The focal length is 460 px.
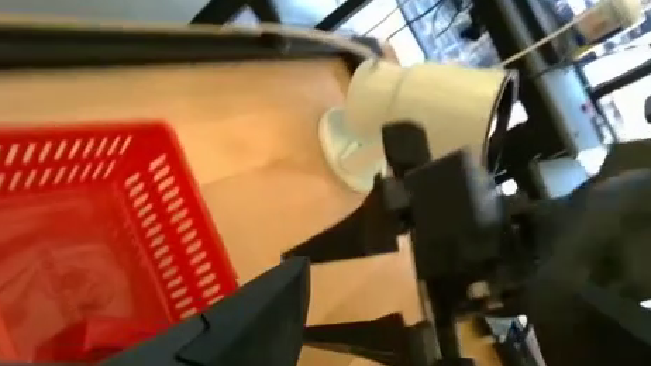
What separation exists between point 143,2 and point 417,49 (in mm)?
1400

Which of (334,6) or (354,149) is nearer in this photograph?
(354,149)

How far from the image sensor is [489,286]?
0.220 meters

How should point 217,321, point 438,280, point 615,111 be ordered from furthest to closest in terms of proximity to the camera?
point 615,111 → point 438,280 → point 217,321

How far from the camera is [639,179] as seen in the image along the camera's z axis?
160 millimetres

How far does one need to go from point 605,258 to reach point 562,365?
11.4 centimetres

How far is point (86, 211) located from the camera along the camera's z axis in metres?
0.285

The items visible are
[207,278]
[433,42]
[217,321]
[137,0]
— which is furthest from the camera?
[433,42]

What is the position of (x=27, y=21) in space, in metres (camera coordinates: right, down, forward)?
(-0.177, -0.096, 0.295)

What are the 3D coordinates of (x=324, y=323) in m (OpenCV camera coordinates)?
(0.000, 0.119, 0.387)

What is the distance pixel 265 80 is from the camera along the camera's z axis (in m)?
0.462

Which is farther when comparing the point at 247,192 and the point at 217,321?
the point at 247,192

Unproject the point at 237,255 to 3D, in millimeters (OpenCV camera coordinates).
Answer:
(-65, 55, 351)

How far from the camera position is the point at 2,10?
1217 millimetres

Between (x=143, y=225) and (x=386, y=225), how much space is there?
0.501 feet

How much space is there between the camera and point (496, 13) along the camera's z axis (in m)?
0.894

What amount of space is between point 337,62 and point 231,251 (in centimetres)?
32.1

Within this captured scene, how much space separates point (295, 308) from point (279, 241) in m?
0.298

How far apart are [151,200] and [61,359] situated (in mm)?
99

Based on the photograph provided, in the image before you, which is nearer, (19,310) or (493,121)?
(19,310)

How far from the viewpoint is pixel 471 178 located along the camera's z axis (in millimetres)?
193

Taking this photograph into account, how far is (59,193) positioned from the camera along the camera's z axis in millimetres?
278

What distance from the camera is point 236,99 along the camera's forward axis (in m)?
0.421
